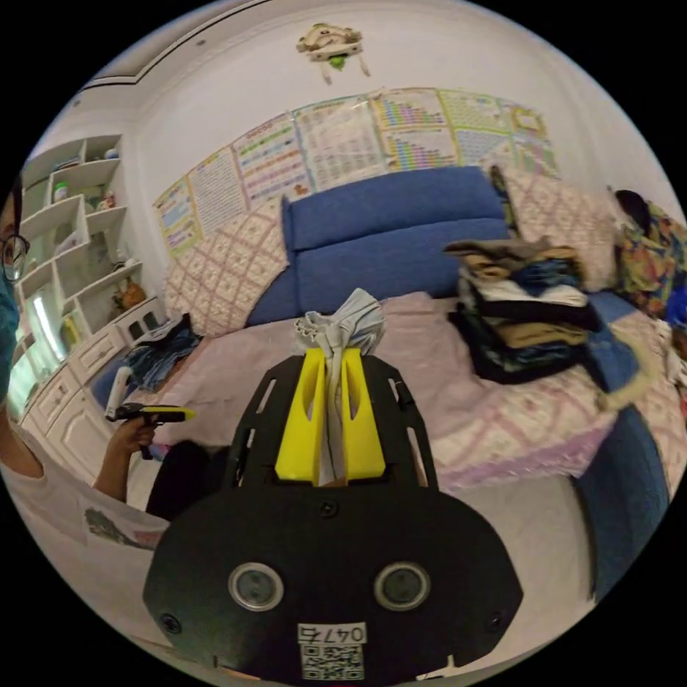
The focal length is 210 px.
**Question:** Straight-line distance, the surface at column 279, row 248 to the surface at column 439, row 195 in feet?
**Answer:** About 3.6 feet.

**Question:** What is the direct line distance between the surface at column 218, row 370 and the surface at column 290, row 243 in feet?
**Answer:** About 3.2 feet.

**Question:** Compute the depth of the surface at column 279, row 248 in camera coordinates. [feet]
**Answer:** About 4.3 feet.

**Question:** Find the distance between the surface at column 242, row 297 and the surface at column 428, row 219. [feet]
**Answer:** About 4.4 feet.

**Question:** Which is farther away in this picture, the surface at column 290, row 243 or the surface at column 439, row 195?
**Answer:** The surface at column 290, row 243.

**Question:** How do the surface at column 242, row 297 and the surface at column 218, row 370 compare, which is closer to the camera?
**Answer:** The surface at column 218, row 370.

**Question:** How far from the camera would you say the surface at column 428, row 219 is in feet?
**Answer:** About 3.5 feet.

